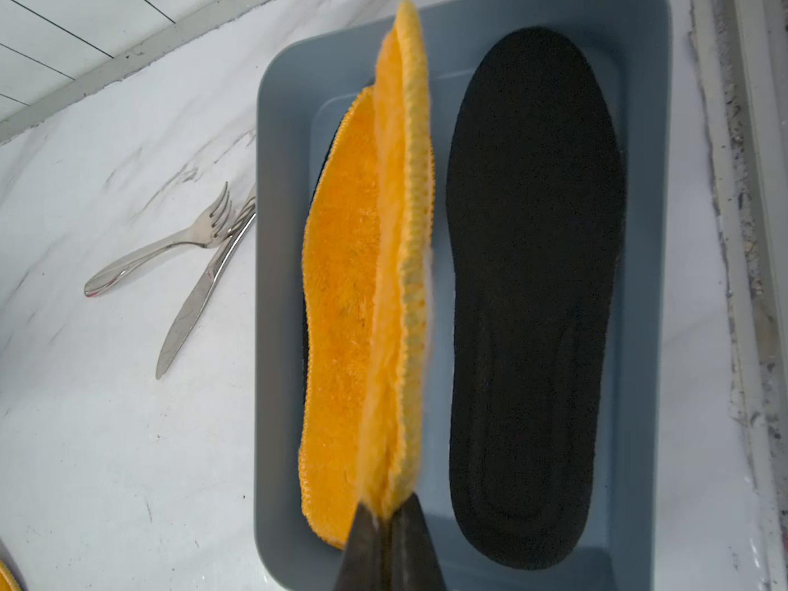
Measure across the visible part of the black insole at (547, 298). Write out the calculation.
Physical span ≈ 6.9 cm
Edges: (455, 298), (610, 298)
Span in the image = 610 − 455 = 155 px
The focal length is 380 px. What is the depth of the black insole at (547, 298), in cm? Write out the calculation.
Distance = focal length × physical span / span in the image = 380 × 6.9 / 155 = 16.9 cm
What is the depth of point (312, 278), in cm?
22.1
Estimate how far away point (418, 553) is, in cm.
7.3
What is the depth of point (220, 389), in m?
0.272
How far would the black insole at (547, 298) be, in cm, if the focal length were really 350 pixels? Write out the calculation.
Distance = focal length × physical span / span in the image = 350 × 6.9 / 155 = 15.6 cm
